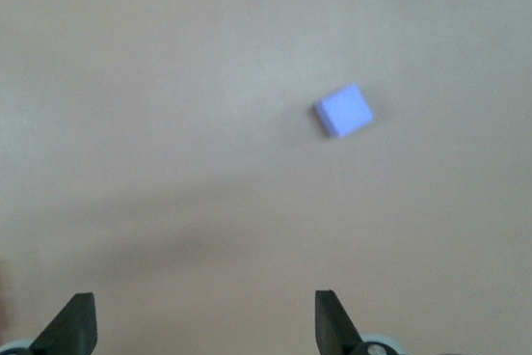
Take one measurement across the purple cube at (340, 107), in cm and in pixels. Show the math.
Actual span ~ 6.6 cm
Edge pixels: (332, 93), (353, 131)
Apparent span = sqrt((353 - 332)**2 + (131 - 93)**2) = 43 px
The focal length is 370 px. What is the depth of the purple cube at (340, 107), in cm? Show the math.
Distance = focal length * actual span / apparent span = 370 * 6.6 / 43 = 56.8 cm
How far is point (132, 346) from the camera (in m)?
0.672
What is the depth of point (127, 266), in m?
0.656
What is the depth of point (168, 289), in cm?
66.0
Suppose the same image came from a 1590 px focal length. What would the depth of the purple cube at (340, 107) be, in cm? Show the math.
Distance = focal length * actual span / apparent span = 1590 * 6.6 / 43 = 244.0 cm
